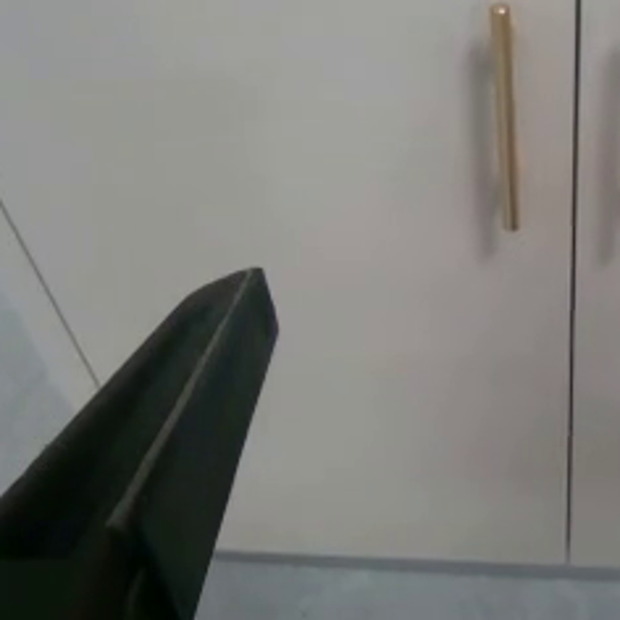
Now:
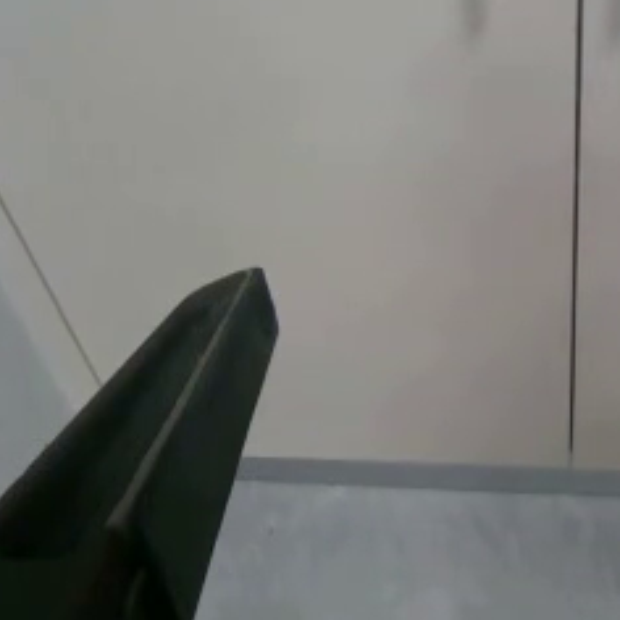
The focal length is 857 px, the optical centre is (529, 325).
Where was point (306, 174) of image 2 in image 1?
[344, 349]
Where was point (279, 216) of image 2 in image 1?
[321, 378]
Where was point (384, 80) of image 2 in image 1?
[412, 286]
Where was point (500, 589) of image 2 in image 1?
out of view
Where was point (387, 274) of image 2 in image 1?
[411, 421]
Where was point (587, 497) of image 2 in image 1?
[583, 581]
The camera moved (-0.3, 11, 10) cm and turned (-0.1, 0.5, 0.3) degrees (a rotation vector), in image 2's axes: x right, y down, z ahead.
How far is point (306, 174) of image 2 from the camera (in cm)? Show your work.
Same point in image 1: (344, 349)
Lens distortion: small
Without the rotation = (344, 349) rotated by (0.1, -0.5, -0.3) degrees = (336, 349)
Shift in y = 349 - 174 = 175 px
Pixels from centre = 349 - 325 = 24 px
Depth = (focal length × move down - pixels from centre × move ahead) / shift = (857 × 11 - 24 × 10) / 175 = (9427 - 240) / 175 = 9187 / 175 = 52.5 cm
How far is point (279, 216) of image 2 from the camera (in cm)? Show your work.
Same point in image 1: (321, 378)
Lens distortion: small
Without the rotation = (321, 378) rotated by (0.1, -0.5, -0.3) degrees = (313, 378)
Shift in y = 378 - 216 = 162 px
Pixels from centre = 378 - 325 = 53 px
Depth = (focal length × move down - pixels from centre × move ahead) / shift = (857 × 11 - 53 × 10) / 162 = (9427 - 530) / 162 = 8897 / 162 = 54.9 cm
